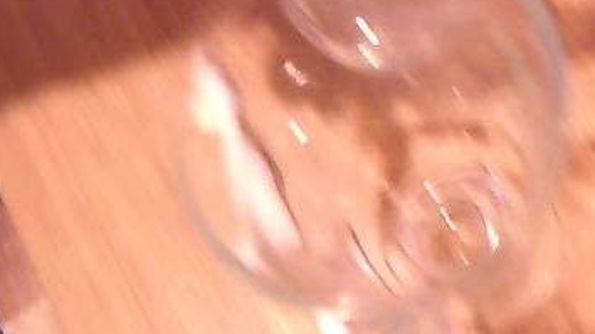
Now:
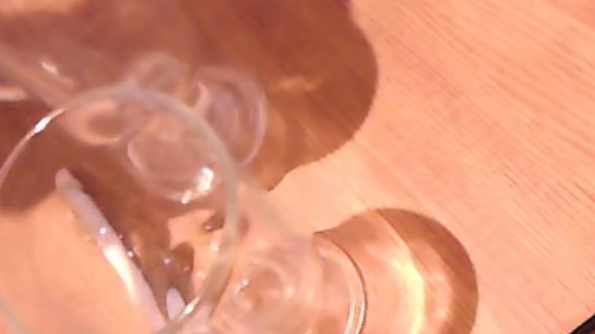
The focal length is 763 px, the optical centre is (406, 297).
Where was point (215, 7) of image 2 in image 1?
out of view
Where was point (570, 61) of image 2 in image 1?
out of view
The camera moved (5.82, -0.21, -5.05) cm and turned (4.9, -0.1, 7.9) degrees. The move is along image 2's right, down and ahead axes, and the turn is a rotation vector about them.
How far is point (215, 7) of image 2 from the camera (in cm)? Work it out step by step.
Same point in image 1: out of view, so can't triangulate
Estimated depth ≈ 30.8 cm
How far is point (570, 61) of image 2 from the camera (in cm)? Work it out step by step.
Same point in image 1: out of view, so can't triangulate
Estimated depth ≈ 27.0 cm
